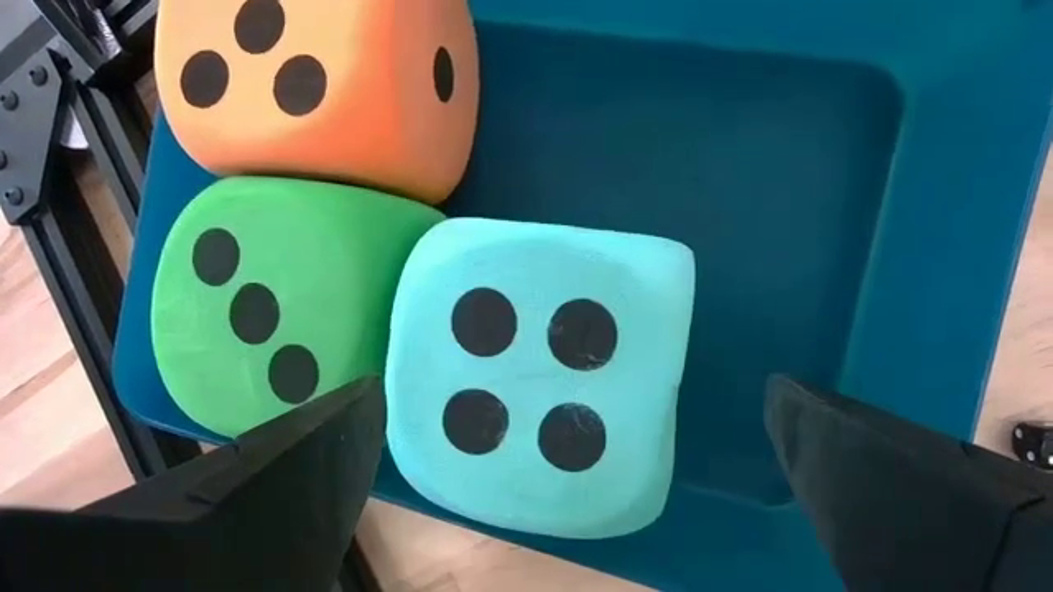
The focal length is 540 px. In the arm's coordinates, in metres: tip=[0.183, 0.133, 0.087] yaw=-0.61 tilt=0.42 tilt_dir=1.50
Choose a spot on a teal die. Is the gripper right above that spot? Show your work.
Teal die: pixel (537, 379)
Going straight down, the gripper lands at: (589, 382)
Gap right in the image ~ -0.013 m
Gap up in the image ~ 0.001 m
Image right, in the arm's axes = (cos(yaw), sin(yaw)) = (cos(-0.61), sin(-0.61)) = (0.820, -0.573)
Image up, in the arm's axes = (-sin(yaw), cos(yaw)) = (0.573, 0.820)
Move = gap right * image right + gap up * image up = -0.013 * (0.820, -0.573) + 0.001 * (0.573, 0.820) = (-0.010, 0.008) m
Target = tip + move = (0.183, 0.133) + (-0.010, 0.008) = (0.173, 0.141) m
Distance to move = sqrt((-0.010)**2 + 0.008**2) = 0.013 m
Lined up (within 0.02 m)? 0.013 < 0.02, so yes
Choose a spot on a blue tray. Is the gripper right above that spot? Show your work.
Blue tray: pixel (790, 196)
Going straight down, the gripper lands at: (589, 382)
Gap right in the image ~ 0.063 m
Gap up in the image ~ 0.058 m
Image right, in the arm's axes = (cos(yaw), sin(yaw)) = (cos(-0.61), sin(-0.61)) = (0.820, -0.573)
Image up, in the arm's axes = (-sin(yaw), cos(yaw)) = (0.573, 0.820)
Move = gap right * image right + gap up * image up = 0.063 * (0.820, -0.573) + 0.058 * (0.573, 0.820) = (0.085, 0.011) m
Target = tip + move = (0.183, 0.133) + (0.085, 0.011) = (0.268, 0.144) m
Distance to move = sqrt(0.085**2 + 0.011**2) = 0.086 m
Lined up (within 0.02 m)? 0.086 >= 0.02, so no
